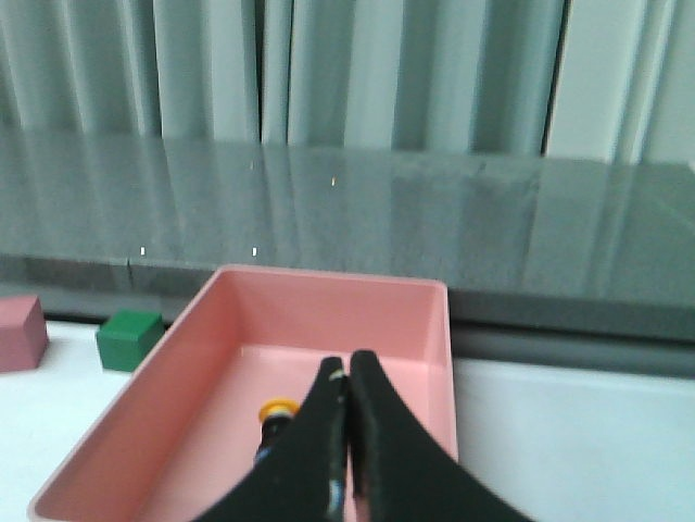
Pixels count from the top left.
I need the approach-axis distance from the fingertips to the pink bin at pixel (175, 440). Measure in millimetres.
277 millimetres
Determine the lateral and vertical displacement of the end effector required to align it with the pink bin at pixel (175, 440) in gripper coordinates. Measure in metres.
left: 0.148 metres and down: 0.245 metres
